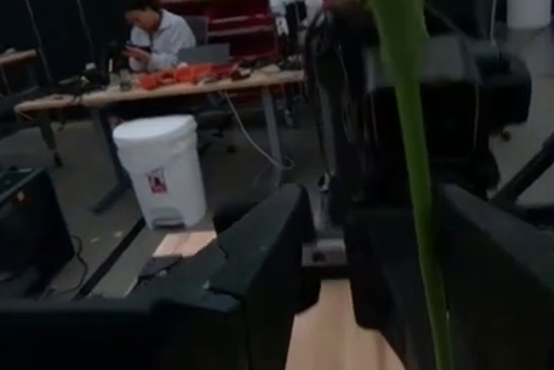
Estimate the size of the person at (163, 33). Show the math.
True size ≈ 41.8 cm
Edges: (130, 33), (193, 33)
Apparent size = 193 - 130 = 63 px
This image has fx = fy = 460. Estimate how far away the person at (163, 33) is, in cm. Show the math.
Depth = focal length · true size / apparent size = 460 · 41.8 / 63 = 305.2 cm
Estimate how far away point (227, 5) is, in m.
3.73
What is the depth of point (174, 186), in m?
2.65
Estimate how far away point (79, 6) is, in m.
4.36
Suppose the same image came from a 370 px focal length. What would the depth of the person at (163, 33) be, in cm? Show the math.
Depth = focal length · true size / apparent size = 370 · 41.8 / 63 = 245.5 cm
